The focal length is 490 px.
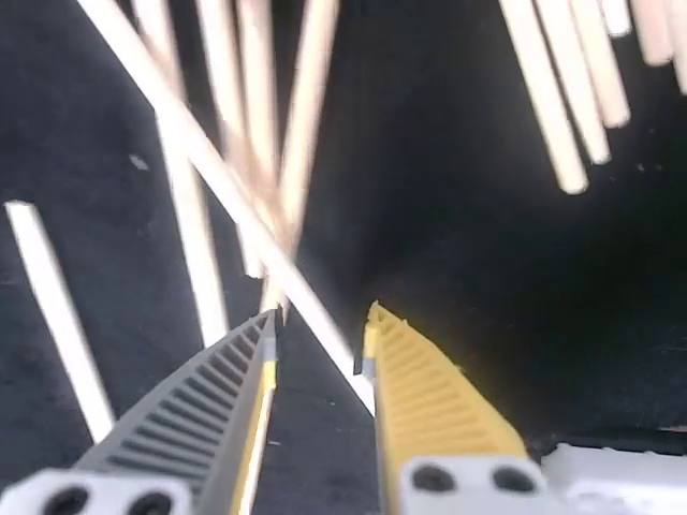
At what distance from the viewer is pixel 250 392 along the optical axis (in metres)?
0.10

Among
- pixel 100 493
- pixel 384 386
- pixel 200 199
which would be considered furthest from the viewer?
pixel 200 199

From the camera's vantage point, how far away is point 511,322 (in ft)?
0.47

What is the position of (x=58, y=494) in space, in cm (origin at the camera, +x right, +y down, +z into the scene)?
(-3.8, 3.4, 6.8)

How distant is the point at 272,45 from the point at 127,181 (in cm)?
5.2

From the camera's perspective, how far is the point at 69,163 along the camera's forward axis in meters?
0.13

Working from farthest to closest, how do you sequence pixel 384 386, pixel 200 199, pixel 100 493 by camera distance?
pixel 200 199, pixel 384 386, pixel 100 493

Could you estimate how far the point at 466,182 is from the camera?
0.423ft

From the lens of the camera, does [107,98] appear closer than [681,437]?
Yes

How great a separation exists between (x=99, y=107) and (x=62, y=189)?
0.083 feet

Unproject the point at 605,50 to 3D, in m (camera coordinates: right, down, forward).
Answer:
(0.064, -0.047, 0.115)

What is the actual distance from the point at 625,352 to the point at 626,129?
6.8 centimetres

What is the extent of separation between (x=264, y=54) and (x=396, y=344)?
75mm

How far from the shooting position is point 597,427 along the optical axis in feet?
0.53

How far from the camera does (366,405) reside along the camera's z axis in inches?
6.20

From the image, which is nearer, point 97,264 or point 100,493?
point 100,493

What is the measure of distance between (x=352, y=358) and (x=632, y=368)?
0.09 meters

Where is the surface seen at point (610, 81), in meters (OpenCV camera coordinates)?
(0.067, -0.041, 0.118)

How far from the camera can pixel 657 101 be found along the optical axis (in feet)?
0.40

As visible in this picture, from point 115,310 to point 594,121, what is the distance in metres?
0.14

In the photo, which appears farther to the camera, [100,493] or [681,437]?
[681,437]

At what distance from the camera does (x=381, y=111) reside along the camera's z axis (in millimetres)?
122

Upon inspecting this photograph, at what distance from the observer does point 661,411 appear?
0.518 ft
